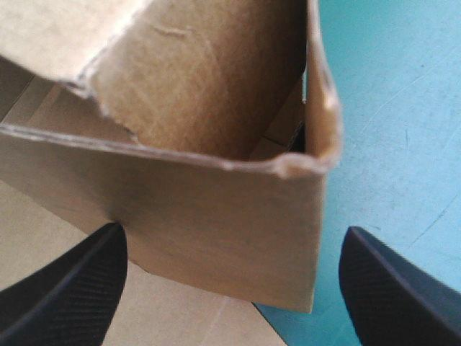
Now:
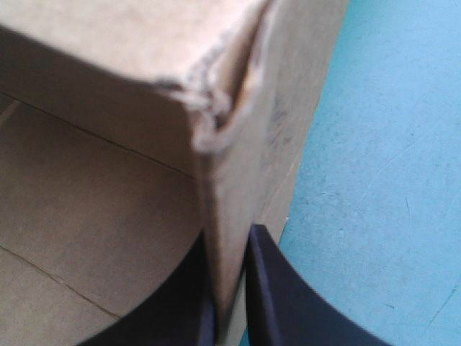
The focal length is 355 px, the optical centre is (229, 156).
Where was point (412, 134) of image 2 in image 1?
[422, 65]
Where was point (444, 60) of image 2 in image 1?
out of view
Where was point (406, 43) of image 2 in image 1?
out of view
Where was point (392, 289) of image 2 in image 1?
[380, 213]
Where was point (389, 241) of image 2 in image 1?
[383, 171]
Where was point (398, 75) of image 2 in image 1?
[417, 3]
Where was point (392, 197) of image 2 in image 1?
[393, 130]
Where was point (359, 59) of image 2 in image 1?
out of view
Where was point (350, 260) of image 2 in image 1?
[343, 188]
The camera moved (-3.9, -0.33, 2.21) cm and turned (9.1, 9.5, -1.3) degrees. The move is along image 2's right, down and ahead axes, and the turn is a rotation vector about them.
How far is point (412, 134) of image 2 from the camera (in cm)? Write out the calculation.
Same point in image 1: (422, 65)
Lens distortion: small
Without the rotation = (422, 65) rotated by (-9.1, -9.5, 1.3) degrees = (349, 131)
Disparity in x = 349 - 412 = -63 px
Pixels from centre = 349 - 229 = 120 px
Depth = (focal length · move right - pixels from centre · move ahead) / disparity = (355 · (-3.9) - 120 · 2.21) / (-63) = (-1384.5 - 265.2) / (-63) = -1649.7 / (-63) = 26.2 cm
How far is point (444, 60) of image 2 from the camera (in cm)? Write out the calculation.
Same point in image 1: out of view, so can't triangulate
Estimated depth ≈ 29.2 cm
